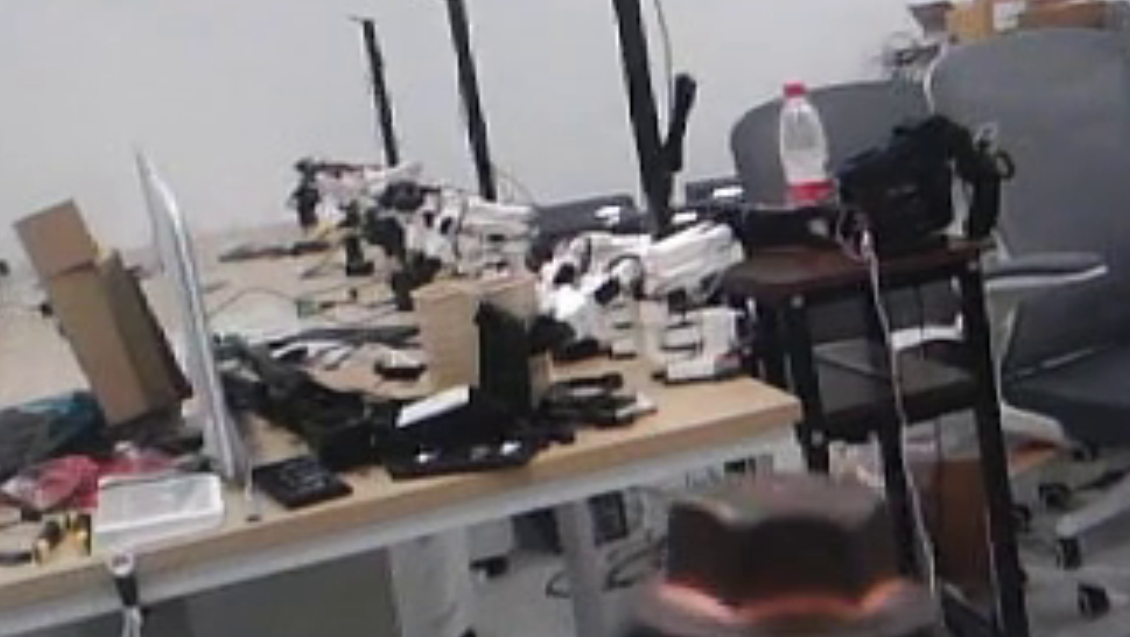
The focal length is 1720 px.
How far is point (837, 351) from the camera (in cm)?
232.3
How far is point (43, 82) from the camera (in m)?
4.177
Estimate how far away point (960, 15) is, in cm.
487.6
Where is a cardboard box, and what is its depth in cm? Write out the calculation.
Pixel: (99, 309)
Edges: (81, 270), (152, 411)
Size in pixels = √((152 - 81)² + (411 - 270)²) = 158 px
Physical size ≈ 19.5 cm
Depth = focal length × physical size / size in pixels = 1720 × 19.5 / 158 = 212.3 cm
